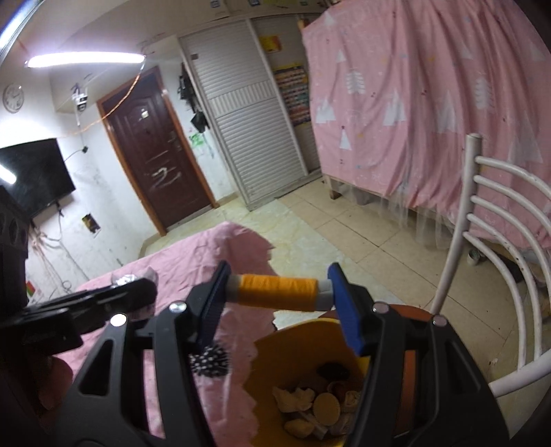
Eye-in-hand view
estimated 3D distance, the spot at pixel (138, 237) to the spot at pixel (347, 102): 2765 mm
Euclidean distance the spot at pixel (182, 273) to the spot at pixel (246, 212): 1954 mm
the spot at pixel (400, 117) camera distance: 900 mm
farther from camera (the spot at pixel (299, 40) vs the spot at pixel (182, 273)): the spot at pixel (299, 40)
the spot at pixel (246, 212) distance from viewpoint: 2250 mm
